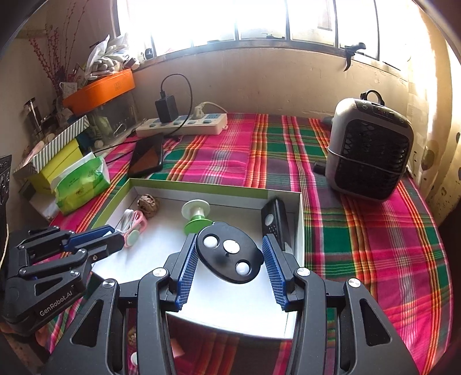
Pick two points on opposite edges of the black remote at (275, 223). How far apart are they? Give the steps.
True size ≈ 2.8 cm
Endpoints: (261, 226), (288, 222)
Apparent size = √((288 − 261)² + (226 − 222)²) = 27 px
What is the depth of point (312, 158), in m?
0.29
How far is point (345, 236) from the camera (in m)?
0.17
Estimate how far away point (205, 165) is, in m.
0.30
